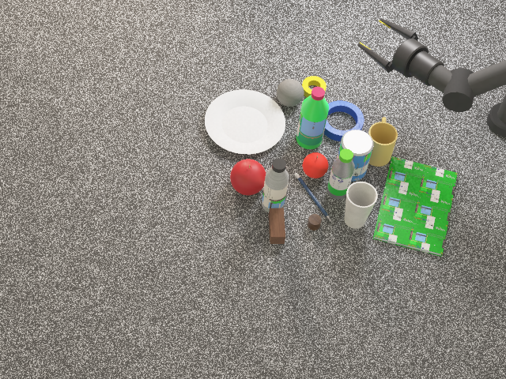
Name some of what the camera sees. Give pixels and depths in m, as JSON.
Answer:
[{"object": "cylinder", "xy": [314, 222], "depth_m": 2.278}, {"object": "bottle", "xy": [275, 185], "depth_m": 2.218}]

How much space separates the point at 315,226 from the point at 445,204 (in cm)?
31.6

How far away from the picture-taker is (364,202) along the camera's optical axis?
7.514ft

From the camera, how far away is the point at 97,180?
2328 millimetres

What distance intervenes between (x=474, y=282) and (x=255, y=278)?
485mm

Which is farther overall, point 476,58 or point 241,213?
point 476,58

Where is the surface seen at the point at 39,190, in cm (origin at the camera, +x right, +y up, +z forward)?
(-48.4, -0.3, 230.2)

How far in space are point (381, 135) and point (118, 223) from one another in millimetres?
653

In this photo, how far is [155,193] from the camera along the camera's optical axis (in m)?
2.32

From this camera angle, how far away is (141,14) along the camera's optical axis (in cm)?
261.8

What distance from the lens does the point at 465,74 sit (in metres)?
2.21

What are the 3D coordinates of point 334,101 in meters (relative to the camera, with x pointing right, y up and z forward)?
(0.199, 0.214, 2.473)

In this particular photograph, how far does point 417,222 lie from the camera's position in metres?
2.31

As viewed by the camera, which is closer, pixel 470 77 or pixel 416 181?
pixel 470 77

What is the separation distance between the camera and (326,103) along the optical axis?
2.32m

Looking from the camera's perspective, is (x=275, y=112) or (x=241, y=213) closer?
(x=241, y=213)

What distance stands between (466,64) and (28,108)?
1103mm

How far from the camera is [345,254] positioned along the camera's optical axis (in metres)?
2.26
